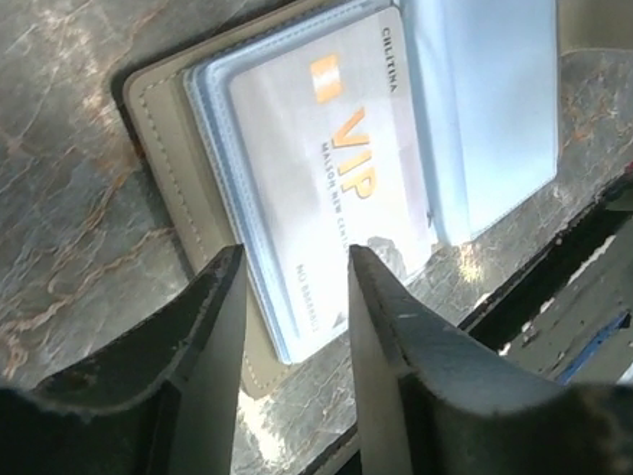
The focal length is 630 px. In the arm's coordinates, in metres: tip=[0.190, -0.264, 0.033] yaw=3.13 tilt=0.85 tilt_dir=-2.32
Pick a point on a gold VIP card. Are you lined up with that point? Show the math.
Gold VIP card: pixel (300, 100)
Spot straight below the gripper: (259, 239)
Error right in the picture ≈ 0.011 m
Error up in the picture ≈ 0.035 m
Picture right, in the arm's axes = (cos(yaw), sin(yaw)) = (cos(3.13), sin(3.13)) = (-1.000, 0.012)
Picture up, in the arm's axes = (-sin(yaw), cos(yaw)) = (-0.012, -1.000)
Move = error right · picture right + error up · picture up = 0.011 · (-1.000, 0.012) + 0.035 · (-0.012, -1.000) = (-0.011, -0.035) m
Target = tip + move = (0.190, -0.264) + (-0.011, -0.035) = (0.179, -0.299) m
Length of the move = √((-0.011)² + (-0.035)²) = 0.037 m
Lined up (within 0.02 m)? 0.037 ≥ 0.02, so no
